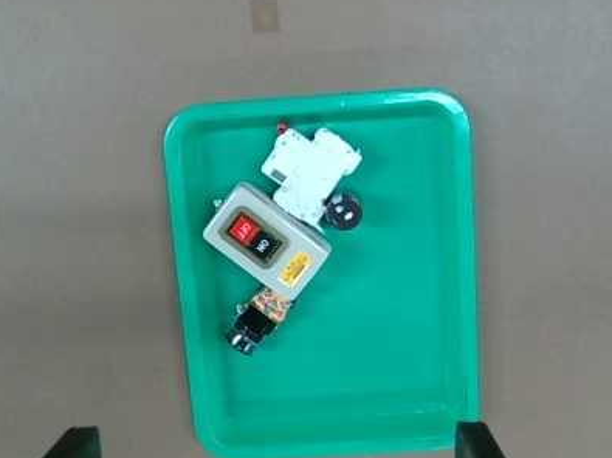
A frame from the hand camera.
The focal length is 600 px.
The photo places point x=560, y=438 at a depth of 58.8 cm.
The photo places the green tray at pixel x=423, y=342 at a depth of 57.0 cm.
The photo places point x=110, y=307 at a depth of 57.7 cm.
The photo places point x=275, y=296 at a depth of 53.7 cm.
The photo places point x=405, y=370 at a depth of 57.6 cm.
The photo places point x=285, y=205 at a depth of 51.5 cm.
